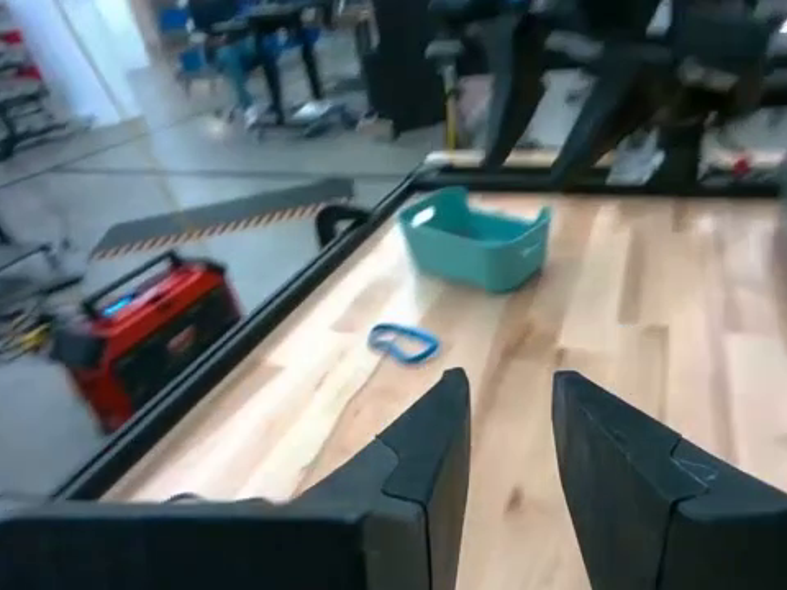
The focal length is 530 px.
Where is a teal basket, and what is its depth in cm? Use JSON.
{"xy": [476, 246], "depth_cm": 49.2}
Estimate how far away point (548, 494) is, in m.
0.327
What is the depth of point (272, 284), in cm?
240.4
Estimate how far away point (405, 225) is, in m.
0.549
